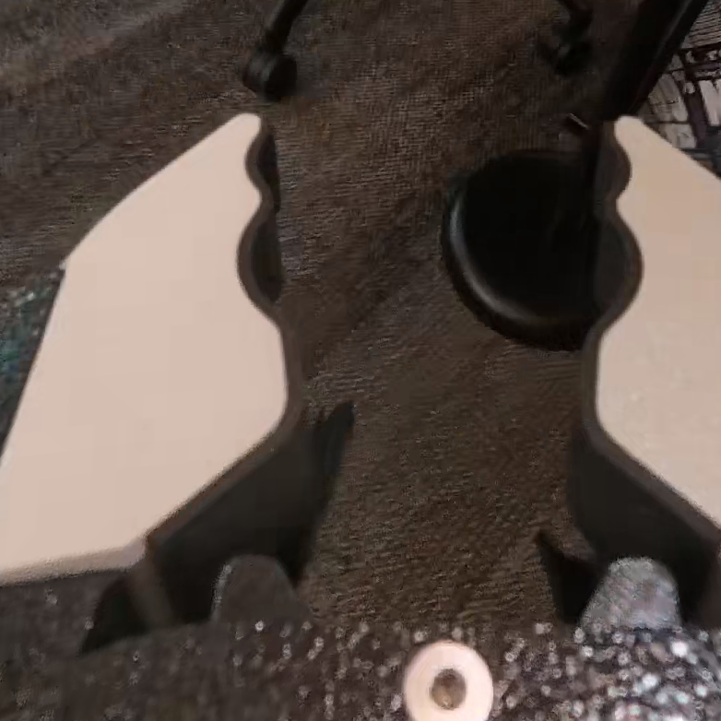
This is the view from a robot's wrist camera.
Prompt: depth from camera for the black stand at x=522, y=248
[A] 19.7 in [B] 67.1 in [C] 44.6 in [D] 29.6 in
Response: [D] 29.6 in

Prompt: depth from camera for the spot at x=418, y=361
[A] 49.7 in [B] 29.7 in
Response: [B] 29.7 in

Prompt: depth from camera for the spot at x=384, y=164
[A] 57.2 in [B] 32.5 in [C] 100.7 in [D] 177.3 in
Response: [B] 32.5 in

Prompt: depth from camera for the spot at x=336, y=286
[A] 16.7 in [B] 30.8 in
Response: [B] 30.8 in

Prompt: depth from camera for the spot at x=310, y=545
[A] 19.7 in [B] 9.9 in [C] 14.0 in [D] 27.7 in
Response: [D] 27.7 in

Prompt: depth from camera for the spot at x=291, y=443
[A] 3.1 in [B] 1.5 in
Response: [A] 3.1 in

